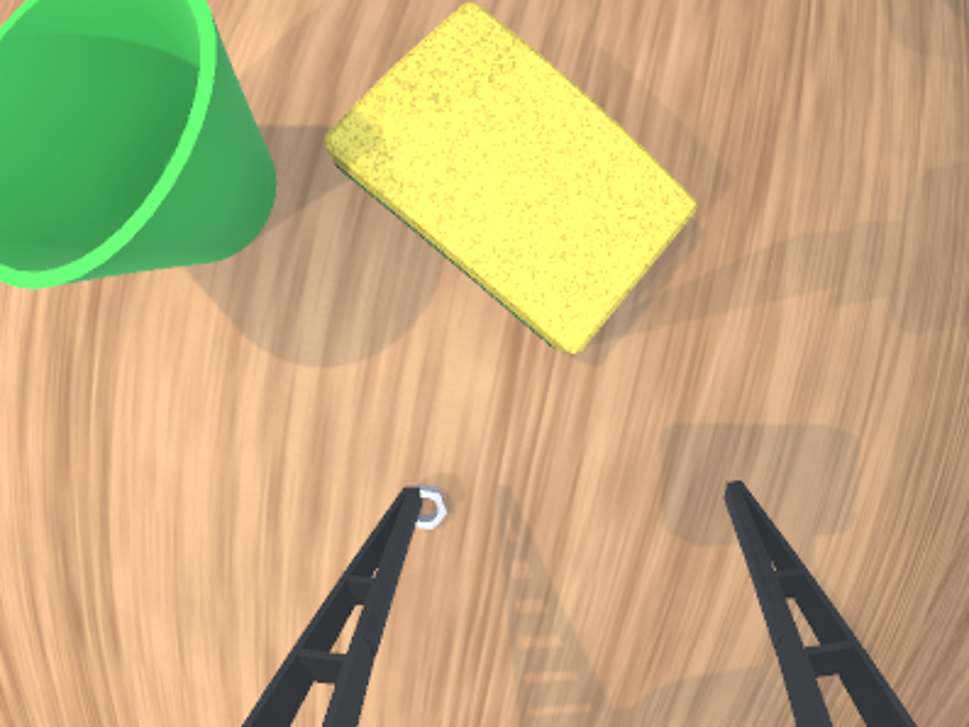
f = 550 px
(1) Is the nut at (438, 513) leftwards compared to the claw?
Solution: Yes
(2) To get the tool pointing straight at the sponge at (513, 176), which way do I go and by how much (cm)?
Solution: Left: 2 cm, up: 6 cm
(3) Could you work out how far sideways the hand needs to shift to line up with the cup at (106, 135) (cm)?
Solution: Left: 13 cm
(4) How much do the fingers need to go left or right to get in line with the spot at (367, 50) (cm)?
Solution: Left: 7 cm
